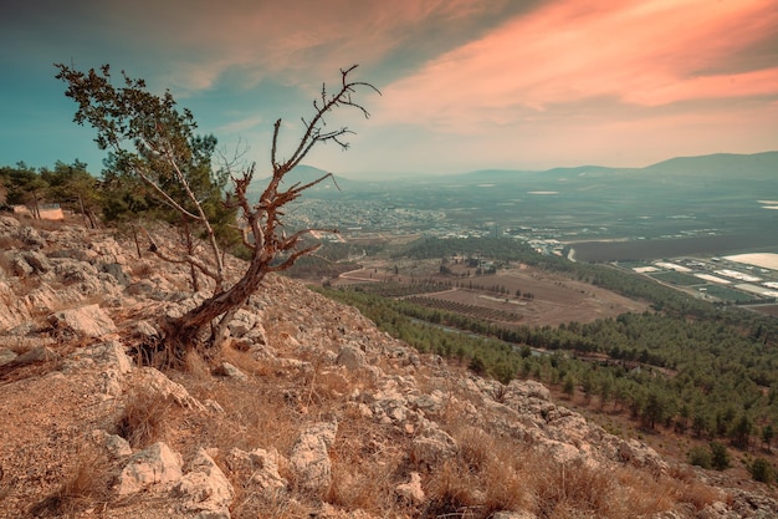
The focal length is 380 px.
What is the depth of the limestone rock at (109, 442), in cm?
367.8
